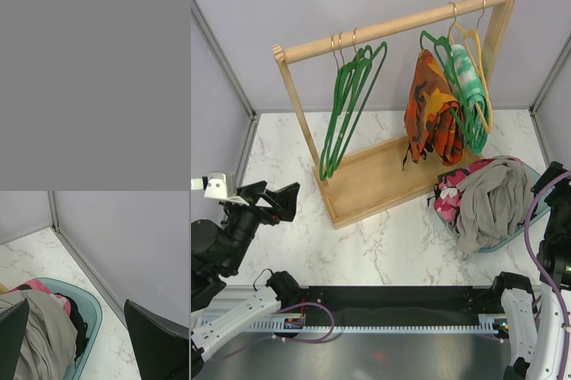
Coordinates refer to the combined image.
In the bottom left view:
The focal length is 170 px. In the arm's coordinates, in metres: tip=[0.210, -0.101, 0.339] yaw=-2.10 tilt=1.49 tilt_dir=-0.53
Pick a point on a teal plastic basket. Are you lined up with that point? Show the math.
Teal plastic basket: pixel (98, 311)
Spot straight below the gripper: (81, 360)
Gap right in the image ≈ 0.042 m
Gap up in the image ≈ 0.107 m
Image right, in the arm's axes = (cos(yaw), sin(yaw)) = (cos(-2.10), sin(-2.10)) = (-0.505, -0.863)
Image up, in the arm's axes = (-sin(yaw), cos(yaw)) = (0.863, -0.505)
Move = gap right × image right + gap up × image up = 0.042 × (-0.505, -0.863) + 0.107 × (0.863, -0.505) = (0.071, -0.090) m
Goal = tip + move = (0.210, -0.101) + (0.071, -0.090) = (0.281, -0.191) m
Length of the move = √(0.071² + (-0.090)²) = 0.115 m
Lined up (within 0.02 m)? 0.115 ≥ 0.02, so no
